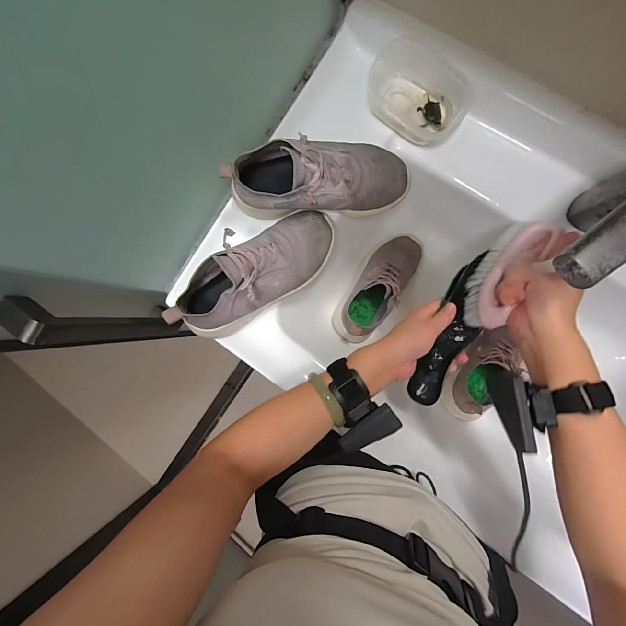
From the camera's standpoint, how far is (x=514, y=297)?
326 millimetres

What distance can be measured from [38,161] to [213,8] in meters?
0.295

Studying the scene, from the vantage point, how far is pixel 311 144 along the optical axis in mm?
359

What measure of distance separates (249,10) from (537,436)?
60.0cm

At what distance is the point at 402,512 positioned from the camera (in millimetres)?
305

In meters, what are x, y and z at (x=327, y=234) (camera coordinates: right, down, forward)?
(0.019, -0.103, 0.404)

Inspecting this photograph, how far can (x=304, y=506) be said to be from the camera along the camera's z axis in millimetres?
337

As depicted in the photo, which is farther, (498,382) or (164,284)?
(164,284)

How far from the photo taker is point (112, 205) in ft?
1.212

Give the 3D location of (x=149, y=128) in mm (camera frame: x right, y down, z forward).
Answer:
(-206, -232, 387)

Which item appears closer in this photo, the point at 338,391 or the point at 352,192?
the point at 338,391

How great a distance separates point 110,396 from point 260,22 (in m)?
1.520

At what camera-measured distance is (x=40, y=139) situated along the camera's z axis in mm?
287

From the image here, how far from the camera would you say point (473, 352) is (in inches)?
19.15

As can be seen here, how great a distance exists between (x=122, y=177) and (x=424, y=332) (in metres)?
0.407

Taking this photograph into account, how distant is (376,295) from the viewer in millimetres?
531

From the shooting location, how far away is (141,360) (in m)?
1.409

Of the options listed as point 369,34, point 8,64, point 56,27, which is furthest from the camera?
point 369,34

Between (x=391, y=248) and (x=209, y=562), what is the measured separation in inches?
17.89

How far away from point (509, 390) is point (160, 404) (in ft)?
5.211

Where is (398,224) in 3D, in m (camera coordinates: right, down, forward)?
(0.149, -0.156, 0.540)

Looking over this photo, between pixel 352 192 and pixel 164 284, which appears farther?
pixel 164 284

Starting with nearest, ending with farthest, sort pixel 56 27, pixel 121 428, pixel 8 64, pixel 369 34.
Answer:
pixel 8 64 → pixel 56 27 → pixel 369 34 → pixel 121 428
